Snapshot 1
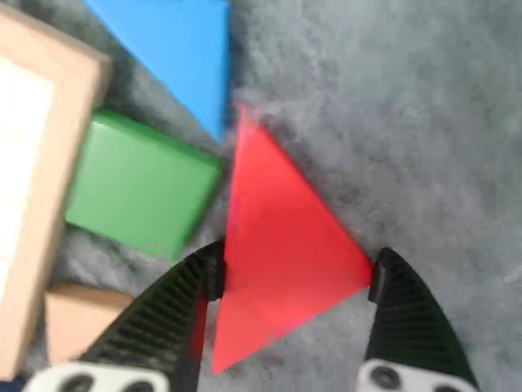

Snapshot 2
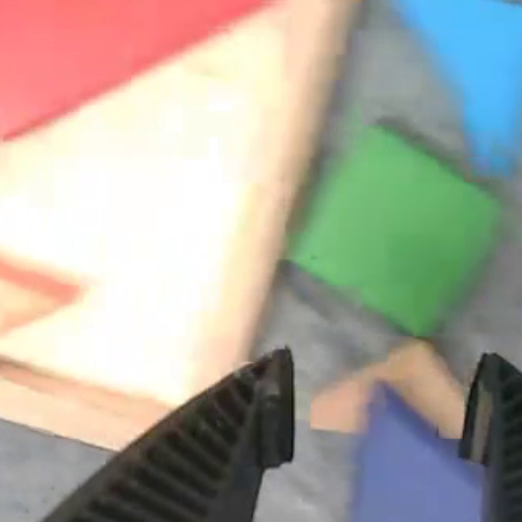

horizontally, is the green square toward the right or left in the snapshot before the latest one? left
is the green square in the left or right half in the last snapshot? right
